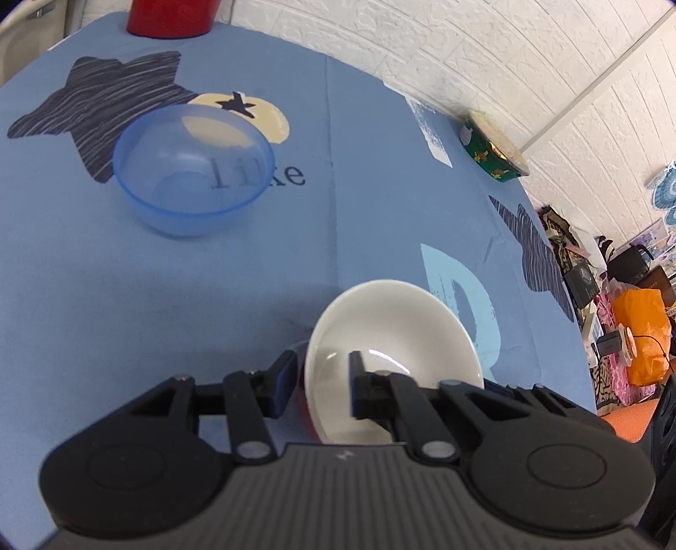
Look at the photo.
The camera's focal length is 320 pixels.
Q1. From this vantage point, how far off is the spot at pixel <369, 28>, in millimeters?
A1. ~400 mm

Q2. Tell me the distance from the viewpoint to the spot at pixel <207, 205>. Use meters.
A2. ~0.199 m

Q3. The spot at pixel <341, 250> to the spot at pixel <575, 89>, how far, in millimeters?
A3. ~666 mm

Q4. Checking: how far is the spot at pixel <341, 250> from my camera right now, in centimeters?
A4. ~24.1 cm

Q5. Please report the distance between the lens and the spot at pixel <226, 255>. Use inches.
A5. ~7.5 in

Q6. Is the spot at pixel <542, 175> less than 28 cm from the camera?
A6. no

